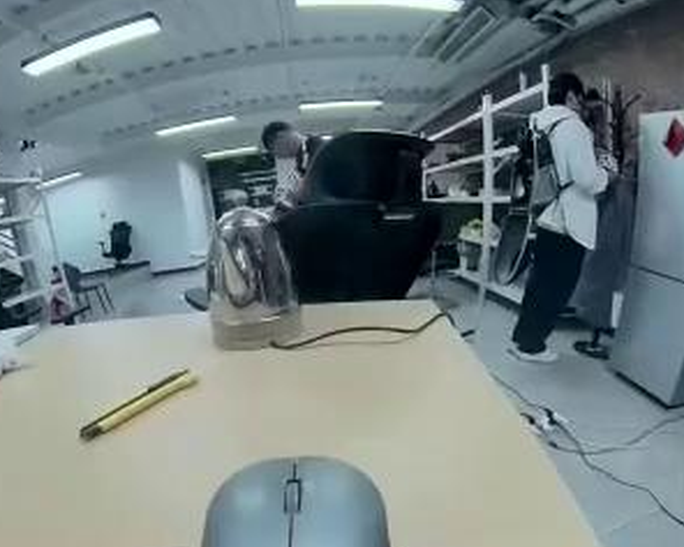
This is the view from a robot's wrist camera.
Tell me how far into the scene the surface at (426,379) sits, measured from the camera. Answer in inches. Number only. 15.7
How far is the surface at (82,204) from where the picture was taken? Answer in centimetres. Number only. 510.4
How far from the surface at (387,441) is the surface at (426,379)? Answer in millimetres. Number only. 133
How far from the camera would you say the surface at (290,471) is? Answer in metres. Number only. 0.097
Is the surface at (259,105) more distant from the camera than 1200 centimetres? no
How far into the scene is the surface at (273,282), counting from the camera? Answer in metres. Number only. 0.530
